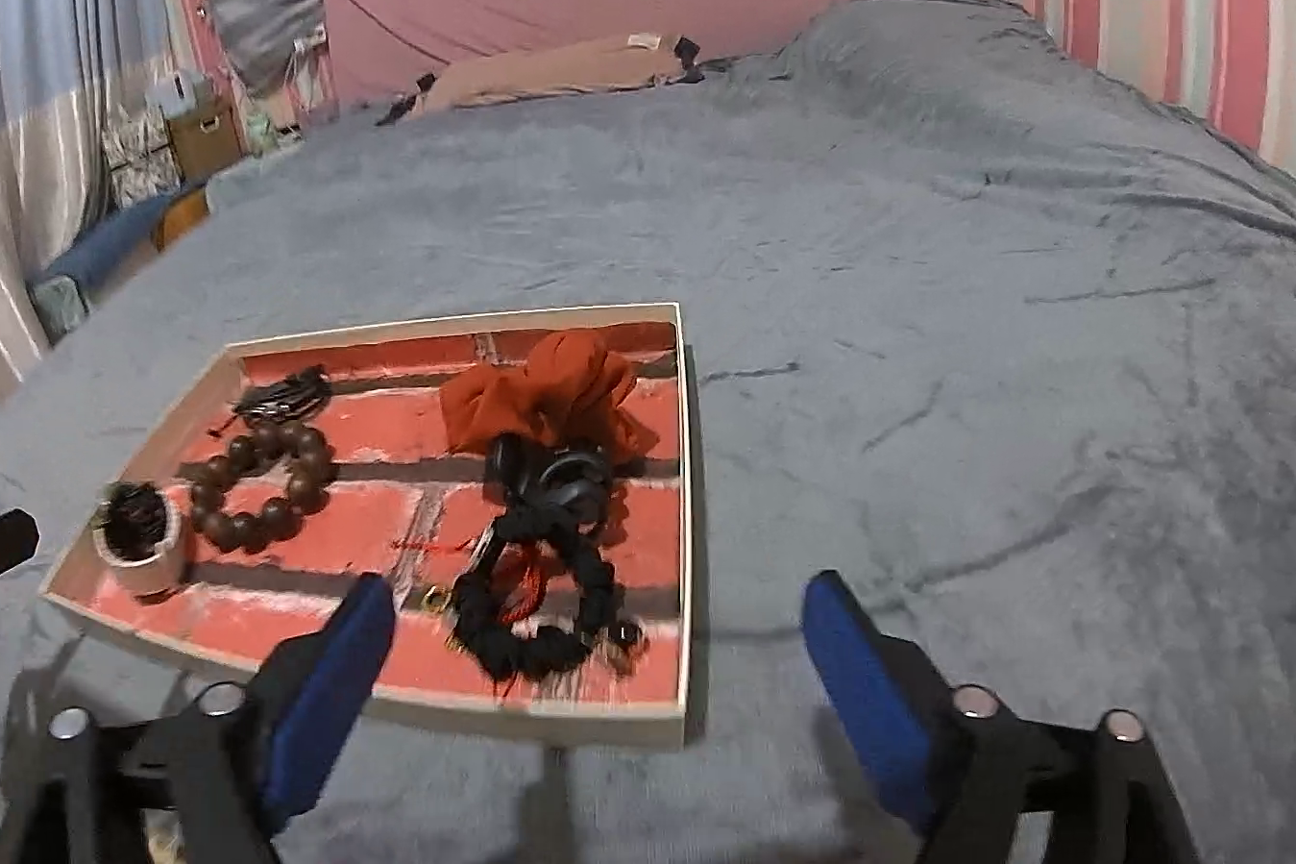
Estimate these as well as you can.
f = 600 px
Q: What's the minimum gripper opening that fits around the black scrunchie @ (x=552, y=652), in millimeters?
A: 61 millimeters
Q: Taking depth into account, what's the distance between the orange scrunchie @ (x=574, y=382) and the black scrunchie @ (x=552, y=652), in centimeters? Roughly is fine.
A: 10 centimeters
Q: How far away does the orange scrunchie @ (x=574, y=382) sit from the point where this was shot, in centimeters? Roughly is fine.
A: 23 centimeters
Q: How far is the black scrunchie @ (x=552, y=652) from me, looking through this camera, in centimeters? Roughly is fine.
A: 20 centimeters
